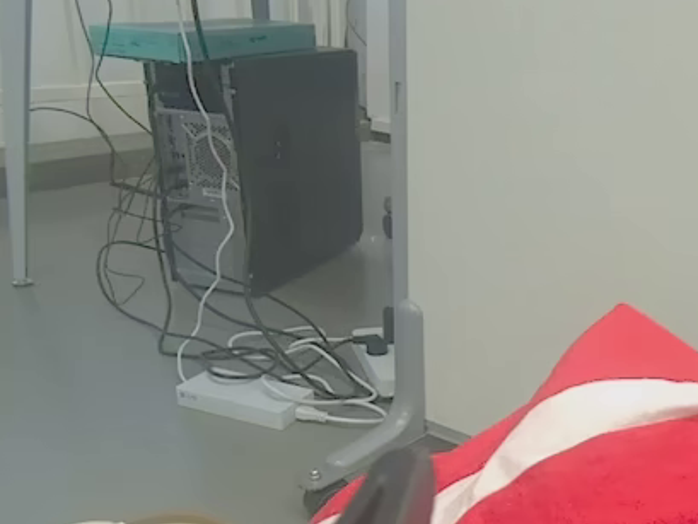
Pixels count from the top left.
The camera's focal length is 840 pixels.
How much greater is the camera distance to the surface at (38,152) than to the surface at (261,429), in feet? Roughly is fine. Just the number.
5
please estimate depth for the surface at (401,267)
Report lengths in feet. Roughly is fine. Just the number.
4
Estimate how far from the lens the surface at (463,422) is. Report lengths in feet. Roughly is fine. Just the number.
4
Of the surface at (685,163) and the surface at (72,209), which lies nearer to the camera?
surface at (685,163)
Kindly provide the distance between the surface at (261,429) and the surface at (169,354). Report lengths in feet. Roughly is fine. Just the number.
1
Quick one: depth of the surface at (169,354), in feet? Roughly is fine. Just the number.
5
